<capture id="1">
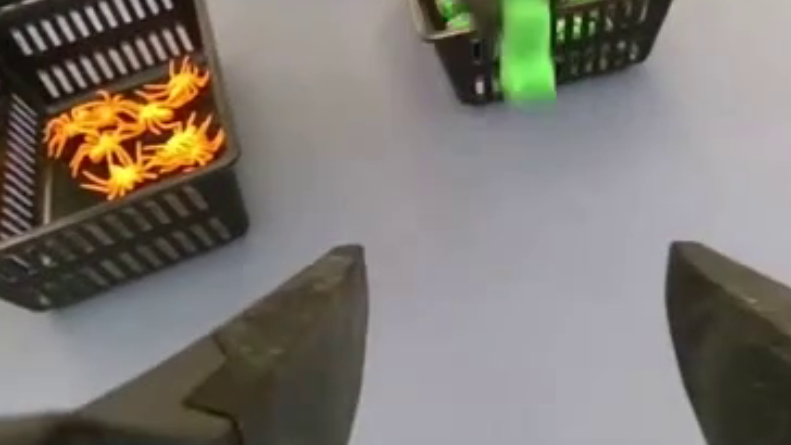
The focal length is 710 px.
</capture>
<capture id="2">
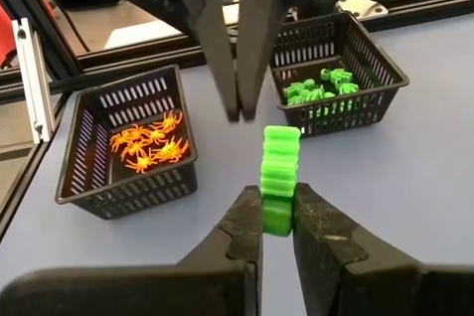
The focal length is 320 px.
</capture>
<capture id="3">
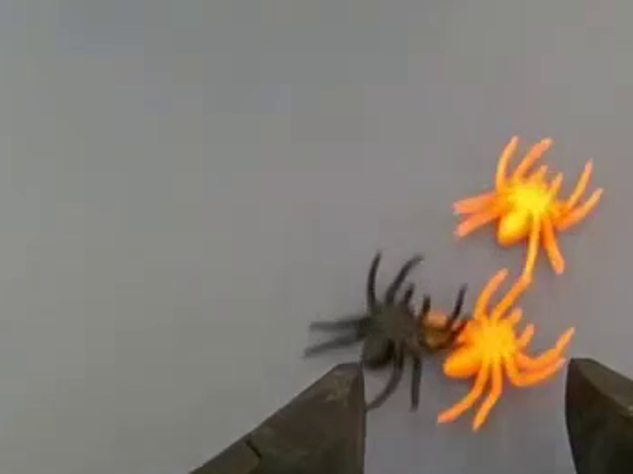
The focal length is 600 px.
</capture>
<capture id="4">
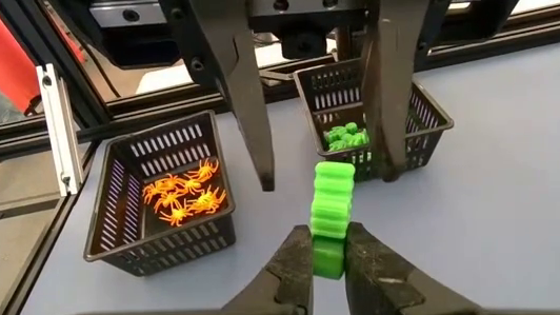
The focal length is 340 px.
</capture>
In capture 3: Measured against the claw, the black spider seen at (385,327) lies left.
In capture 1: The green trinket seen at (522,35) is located 3 inches from the end effector's fingertips.
